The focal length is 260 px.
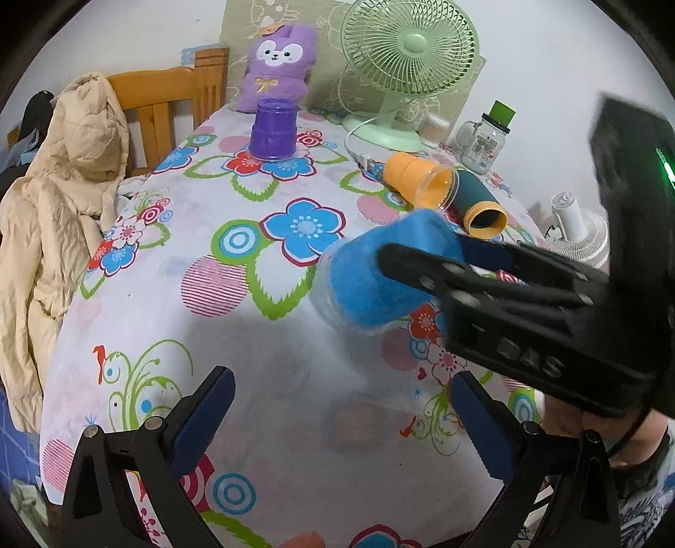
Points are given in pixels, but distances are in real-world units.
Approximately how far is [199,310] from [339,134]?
40.1 centimetres

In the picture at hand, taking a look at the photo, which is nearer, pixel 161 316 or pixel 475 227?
pixel 161 316

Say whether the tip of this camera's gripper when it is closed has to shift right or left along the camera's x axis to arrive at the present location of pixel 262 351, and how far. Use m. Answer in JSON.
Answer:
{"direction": "left", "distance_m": 0.053}

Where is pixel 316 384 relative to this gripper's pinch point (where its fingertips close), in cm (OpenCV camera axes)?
(-1.5, 2.6, 3.6)

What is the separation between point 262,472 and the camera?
125 millimetres

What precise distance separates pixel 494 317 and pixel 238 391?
150mm

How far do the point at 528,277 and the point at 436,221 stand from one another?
0.068 metres

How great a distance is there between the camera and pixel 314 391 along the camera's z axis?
163mm

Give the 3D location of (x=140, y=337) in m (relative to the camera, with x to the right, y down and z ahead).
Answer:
(-0.146, 0.031, 0.147)

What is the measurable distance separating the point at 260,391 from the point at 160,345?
0.081m

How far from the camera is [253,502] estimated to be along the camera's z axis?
11.2cm

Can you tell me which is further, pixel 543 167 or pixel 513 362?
pixel 543 167

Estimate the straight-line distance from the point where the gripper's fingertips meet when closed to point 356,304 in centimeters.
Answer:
5.2

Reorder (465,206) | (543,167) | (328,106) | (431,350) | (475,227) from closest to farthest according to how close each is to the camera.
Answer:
(431,350) → (465,206) → (475,227) → (328,106) → (543,167)

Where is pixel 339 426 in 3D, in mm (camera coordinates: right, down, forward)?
(0, 86, 153)

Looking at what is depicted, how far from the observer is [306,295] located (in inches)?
8.03

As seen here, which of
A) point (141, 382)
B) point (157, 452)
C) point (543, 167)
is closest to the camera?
point (157, 452)

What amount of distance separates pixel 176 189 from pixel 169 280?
0.137 metres

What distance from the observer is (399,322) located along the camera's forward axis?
21.0cm

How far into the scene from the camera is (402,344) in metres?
0.200

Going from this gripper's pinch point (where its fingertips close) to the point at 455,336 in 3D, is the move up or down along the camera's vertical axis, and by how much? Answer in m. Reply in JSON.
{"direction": "up", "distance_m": 0.021}

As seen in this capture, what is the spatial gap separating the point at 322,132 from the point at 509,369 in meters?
0.467

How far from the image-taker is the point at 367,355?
0.187 m

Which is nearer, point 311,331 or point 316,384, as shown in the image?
point 316,384

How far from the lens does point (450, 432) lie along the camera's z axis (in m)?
0.164

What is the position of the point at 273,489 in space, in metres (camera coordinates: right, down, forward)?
(-0.040, 0.118, 0.120)

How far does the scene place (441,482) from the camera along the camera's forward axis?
5.52 inches
